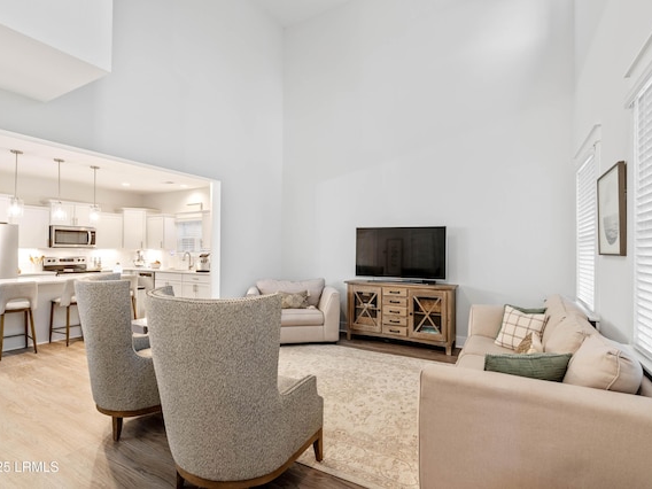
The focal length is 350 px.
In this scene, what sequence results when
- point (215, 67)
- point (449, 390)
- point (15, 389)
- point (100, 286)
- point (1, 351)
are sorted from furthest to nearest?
point (215, 67) → point (1, 351) → point (15, 389) → point (100, 286) → point (449, 390)

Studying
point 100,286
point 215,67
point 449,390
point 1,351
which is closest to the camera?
point 449,390

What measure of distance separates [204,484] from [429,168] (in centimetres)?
434

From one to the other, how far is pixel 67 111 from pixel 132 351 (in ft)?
8.25

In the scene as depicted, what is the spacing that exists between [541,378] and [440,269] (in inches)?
118

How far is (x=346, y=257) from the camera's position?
541 cm

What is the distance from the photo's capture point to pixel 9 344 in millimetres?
4422

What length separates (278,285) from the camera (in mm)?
5267

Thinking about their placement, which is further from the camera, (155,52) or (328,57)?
(328,57)

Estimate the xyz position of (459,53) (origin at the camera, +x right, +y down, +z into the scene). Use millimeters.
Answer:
(1810, -2578, 4617)

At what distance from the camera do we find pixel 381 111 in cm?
515

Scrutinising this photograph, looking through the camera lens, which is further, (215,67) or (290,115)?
(290,115)

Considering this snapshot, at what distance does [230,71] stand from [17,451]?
4808mm

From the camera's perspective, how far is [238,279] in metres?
5.18

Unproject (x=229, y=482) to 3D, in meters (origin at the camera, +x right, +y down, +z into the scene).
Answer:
(-0.43, 1.07, 1.57)

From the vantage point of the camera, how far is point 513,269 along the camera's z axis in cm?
425

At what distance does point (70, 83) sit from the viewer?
9.75 feet

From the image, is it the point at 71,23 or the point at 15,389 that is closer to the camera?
the point at 71,23

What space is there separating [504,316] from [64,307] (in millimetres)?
5500

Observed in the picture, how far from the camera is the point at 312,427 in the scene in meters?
1.94

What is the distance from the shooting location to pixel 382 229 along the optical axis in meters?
4.91

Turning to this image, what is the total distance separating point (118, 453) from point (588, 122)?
14.5 ft

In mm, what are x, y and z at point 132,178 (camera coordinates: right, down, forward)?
(-3134, -1073, 5730)
